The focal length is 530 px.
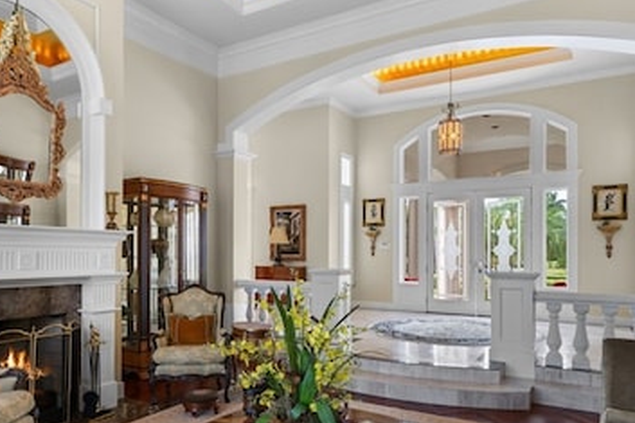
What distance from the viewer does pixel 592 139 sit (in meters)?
7.92

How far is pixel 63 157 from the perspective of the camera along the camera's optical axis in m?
4.25

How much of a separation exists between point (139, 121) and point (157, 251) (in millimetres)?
1374

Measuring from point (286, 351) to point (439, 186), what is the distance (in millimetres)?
7363

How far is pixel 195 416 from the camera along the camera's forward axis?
3948 millimetres

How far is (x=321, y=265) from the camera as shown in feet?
28.3

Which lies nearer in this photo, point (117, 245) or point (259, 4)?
point (117, 245)

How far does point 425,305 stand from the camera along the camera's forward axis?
8922mm

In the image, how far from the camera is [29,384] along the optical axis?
351 centimetres

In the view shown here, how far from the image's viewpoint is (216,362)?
4327 millimetres

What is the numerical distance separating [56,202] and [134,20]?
2.23m

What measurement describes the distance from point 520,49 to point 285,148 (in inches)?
153

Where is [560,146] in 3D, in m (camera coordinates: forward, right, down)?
(8.30, 3.65, -0.95)

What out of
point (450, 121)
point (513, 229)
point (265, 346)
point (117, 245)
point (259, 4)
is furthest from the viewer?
point (513, 229)

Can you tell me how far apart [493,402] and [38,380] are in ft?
11.9

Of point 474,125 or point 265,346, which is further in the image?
point 474,125

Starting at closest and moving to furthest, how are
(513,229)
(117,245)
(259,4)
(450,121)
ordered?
(117,245), (259,4), (450,121), (513,229)

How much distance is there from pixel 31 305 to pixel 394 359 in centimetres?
330

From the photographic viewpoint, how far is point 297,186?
29.5ft

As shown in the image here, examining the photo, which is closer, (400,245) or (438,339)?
(438,339)

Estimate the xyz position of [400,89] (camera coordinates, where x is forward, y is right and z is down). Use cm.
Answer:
(885, 132, -196)

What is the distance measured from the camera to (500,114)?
8695mm

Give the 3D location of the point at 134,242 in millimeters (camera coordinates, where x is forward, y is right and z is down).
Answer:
(4998, -1783, 307)
